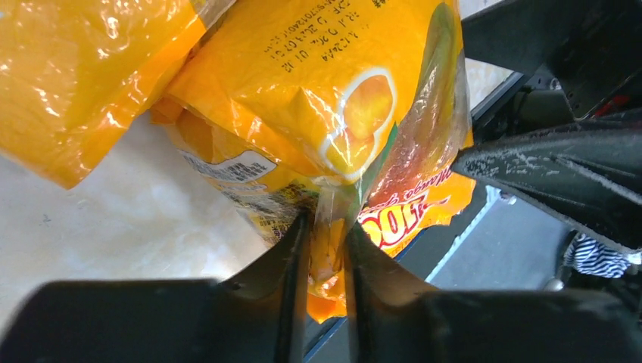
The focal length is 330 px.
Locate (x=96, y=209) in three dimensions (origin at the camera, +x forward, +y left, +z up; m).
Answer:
(0.130, 0.092, -0.011)

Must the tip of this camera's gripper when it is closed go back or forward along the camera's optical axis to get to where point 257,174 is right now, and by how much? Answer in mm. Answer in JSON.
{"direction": "back", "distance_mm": 45}

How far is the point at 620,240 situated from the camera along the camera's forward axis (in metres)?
0.130

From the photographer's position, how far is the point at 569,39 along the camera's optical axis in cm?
17.7

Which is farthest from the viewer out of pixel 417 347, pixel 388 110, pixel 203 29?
pixel 388 110

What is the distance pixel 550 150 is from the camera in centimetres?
11.8

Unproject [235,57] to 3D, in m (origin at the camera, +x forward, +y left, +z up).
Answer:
(0.091, 0.025, 0.034)

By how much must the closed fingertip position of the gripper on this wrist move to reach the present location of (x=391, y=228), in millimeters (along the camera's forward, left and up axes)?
(15, -32, -4)

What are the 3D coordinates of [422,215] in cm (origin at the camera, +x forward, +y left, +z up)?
(17.4, -5.1, -1.8)

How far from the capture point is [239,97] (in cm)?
8.8

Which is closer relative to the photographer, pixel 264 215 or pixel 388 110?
pixel 388 110

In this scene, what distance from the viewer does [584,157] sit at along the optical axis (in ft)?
0.386

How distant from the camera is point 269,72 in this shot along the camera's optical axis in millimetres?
89

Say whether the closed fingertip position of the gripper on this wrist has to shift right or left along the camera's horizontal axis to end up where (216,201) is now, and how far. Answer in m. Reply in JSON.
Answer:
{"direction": "left", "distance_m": 0.054}

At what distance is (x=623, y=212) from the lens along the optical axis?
13.2 cm

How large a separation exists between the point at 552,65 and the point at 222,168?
0.645ft

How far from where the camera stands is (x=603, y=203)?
0.437ft

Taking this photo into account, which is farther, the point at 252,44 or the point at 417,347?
the point at 252,44

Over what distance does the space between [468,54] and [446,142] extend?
8.0cm

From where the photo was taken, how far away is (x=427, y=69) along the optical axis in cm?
11.8

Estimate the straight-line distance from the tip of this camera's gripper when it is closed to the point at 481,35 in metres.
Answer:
0.138

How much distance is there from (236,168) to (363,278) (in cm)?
5.4

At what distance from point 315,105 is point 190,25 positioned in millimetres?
35

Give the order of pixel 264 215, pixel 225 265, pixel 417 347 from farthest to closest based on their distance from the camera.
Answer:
pixel 225 265 > pixel 264 215 > pixel 417 347

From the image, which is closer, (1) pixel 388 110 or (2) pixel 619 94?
(1) pixel 388 110

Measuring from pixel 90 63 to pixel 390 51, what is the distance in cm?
7.7

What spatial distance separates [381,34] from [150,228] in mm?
125
